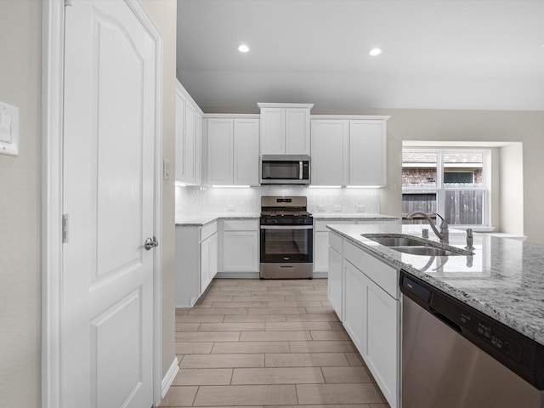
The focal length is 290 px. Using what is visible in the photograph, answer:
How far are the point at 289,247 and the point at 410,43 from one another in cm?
297

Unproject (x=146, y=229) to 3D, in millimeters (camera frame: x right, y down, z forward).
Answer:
(-636, 131, 1460)

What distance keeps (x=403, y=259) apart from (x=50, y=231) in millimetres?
1344

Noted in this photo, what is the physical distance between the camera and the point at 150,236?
4.89ft

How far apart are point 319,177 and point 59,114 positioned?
12.5ft

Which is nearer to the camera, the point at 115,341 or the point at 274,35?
the point at 115,341

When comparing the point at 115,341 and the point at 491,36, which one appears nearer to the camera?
the point at 115,341

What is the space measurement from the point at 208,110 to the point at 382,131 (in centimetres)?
274

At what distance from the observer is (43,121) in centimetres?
80

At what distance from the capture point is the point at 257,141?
4320 mm

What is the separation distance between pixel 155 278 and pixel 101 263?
496 mm

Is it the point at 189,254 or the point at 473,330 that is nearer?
the point at 473,330

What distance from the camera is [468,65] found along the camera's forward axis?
4.00 m

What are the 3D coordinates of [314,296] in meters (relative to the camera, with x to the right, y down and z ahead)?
(0.50, 1.08, 3.37)

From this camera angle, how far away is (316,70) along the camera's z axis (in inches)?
164

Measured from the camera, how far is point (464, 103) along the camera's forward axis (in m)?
4.63

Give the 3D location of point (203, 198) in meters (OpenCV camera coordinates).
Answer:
(-1.10, -0.09, 4.64)

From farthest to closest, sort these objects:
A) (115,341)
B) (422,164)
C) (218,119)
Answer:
(422,164), (218,119), (115,341)

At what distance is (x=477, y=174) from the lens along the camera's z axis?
5.34 meters

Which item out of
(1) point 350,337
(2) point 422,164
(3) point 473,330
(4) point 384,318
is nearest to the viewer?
(3) point 473,330

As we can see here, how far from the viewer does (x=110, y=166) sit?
1.15 metres

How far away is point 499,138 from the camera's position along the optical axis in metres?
4.75

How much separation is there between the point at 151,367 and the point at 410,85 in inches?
190
